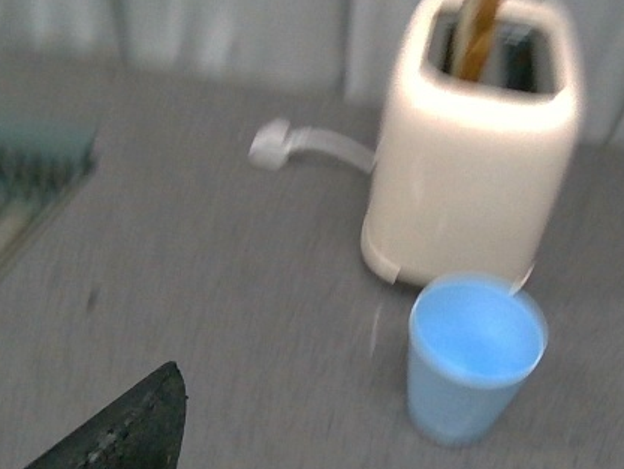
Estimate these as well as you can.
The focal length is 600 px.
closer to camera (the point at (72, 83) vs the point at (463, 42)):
point at (463, 42)
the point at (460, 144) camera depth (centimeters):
37.1
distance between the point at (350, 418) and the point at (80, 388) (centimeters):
17.7
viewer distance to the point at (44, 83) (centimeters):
70.3
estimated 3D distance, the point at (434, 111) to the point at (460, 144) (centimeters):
2.6
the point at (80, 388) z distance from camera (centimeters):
39.8
